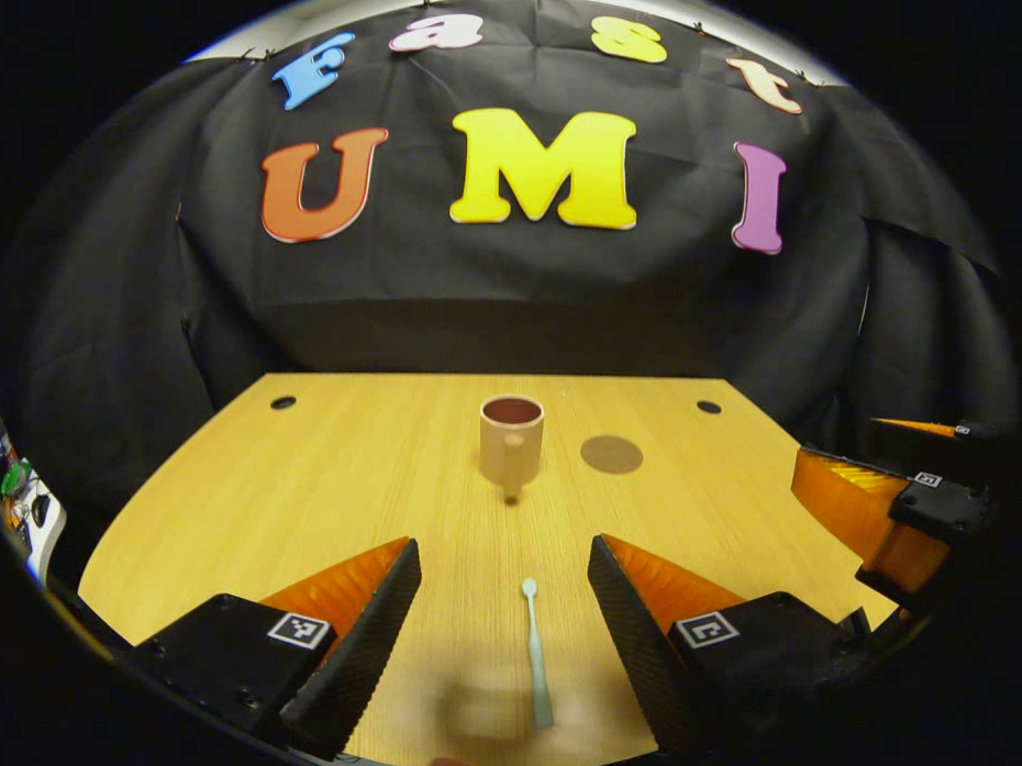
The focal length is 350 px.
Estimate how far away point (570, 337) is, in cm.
64.5
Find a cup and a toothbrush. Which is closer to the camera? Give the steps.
Cup: pixel (511, 413), depth ≈ 40.1 cm
Toothbrush: pixel (531, 586), depth ≈ 26.5 cm
Compare the depths: 26.5 < 40.1
Closer: toothbrush
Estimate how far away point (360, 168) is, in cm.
45.7
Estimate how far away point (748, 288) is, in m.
0.574
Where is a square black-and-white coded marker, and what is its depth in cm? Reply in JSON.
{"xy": [301, 630], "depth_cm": 6.0}
